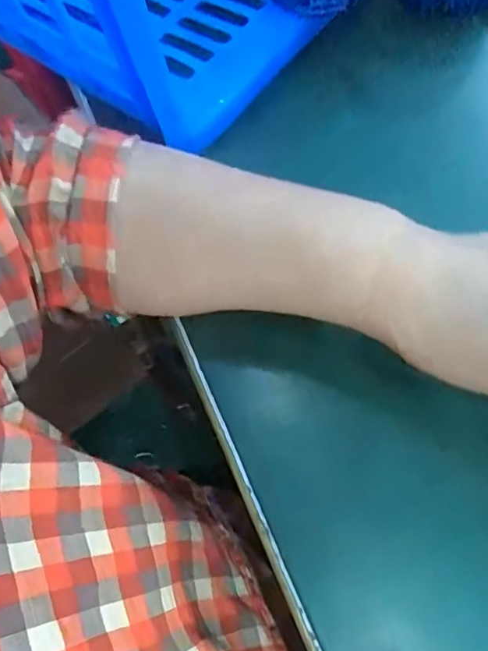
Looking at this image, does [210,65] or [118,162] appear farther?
[210,65]

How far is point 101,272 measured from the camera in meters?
0.267

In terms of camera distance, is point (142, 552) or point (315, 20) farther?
point (315, 20)

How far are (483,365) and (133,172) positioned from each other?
0.185 m

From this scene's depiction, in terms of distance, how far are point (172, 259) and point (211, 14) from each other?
9.44 inches

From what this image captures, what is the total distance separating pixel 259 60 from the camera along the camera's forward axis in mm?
372

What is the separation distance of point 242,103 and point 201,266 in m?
0.167

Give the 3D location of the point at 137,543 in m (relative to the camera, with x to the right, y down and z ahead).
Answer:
(-0.054, 0.112, 0.255)

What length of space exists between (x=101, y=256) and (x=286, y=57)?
0.739 feet

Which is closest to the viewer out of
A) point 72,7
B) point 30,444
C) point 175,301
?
point 30,444

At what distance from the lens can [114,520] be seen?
251 mm

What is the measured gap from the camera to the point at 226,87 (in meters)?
0.358

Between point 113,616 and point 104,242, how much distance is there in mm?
176

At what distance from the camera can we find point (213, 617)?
0.285 meters

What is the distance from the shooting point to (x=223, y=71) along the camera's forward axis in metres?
0.367

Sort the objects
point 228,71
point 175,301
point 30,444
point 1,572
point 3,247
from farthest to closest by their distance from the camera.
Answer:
point 228,71 → point 175,301 → point 3,247 → point 30,444 → point 1,572

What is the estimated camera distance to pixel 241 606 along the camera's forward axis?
0.303m

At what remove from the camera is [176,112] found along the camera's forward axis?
321 mm

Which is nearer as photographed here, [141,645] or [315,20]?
[141,645]

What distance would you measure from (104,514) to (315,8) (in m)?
0.361

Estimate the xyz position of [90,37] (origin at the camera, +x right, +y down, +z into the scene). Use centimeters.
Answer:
(-9.5, -17.8, 33.3)

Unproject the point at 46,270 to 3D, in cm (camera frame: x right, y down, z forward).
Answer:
(-10.0, -2.7, 26.6)

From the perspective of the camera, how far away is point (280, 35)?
1.232 ft
